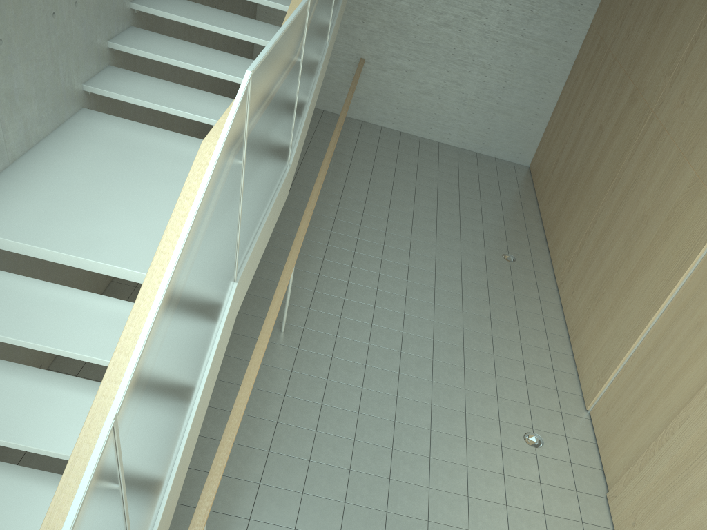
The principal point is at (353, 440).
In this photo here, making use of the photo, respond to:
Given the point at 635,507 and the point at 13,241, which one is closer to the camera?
the point at 13,241

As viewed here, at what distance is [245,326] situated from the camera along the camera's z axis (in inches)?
216

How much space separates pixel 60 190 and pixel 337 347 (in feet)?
8.82

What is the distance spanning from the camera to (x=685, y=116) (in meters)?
5.14

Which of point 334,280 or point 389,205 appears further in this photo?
point 389,205

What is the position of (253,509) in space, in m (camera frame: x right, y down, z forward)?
(-0.71, 0.49, 4.16)

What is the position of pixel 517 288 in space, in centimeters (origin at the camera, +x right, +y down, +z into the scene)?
(196, -183, 702)

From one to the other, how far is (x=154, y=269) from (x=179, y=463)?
0.89 m

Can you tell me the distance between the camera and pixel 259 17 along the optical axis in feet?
28.4

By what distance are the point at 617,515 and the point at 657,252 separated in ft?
7.58

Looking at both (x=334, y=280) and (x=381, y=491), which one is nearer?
(x=381, y=491)

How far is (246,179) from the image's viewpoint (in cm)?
281

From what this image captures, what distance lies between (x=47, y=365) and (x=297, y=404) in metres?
1.98

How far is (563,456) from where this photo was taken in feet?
17.1

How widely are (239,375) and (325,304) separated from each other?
4.69 feet

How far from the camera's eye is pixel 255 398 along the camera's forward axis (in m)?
4.89

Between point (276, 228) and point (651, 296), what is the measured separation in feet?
13.2

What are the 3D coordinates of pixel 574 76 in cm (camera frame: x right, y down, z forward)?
(318, -523, 844)

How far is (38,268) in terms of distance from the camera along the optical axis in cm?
414

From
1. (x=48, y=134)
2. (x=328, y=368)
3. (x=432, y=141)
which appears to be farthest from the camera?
(x=432, y=141)

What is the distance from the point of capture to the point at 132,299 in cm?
538

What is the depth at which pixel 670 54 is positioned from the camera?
18.6ft

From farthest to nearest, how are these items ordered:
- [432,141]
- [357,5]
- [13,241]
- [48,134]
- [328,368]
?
[432,141]
[357,5]
[328,368]
[48,134]
[13,241]
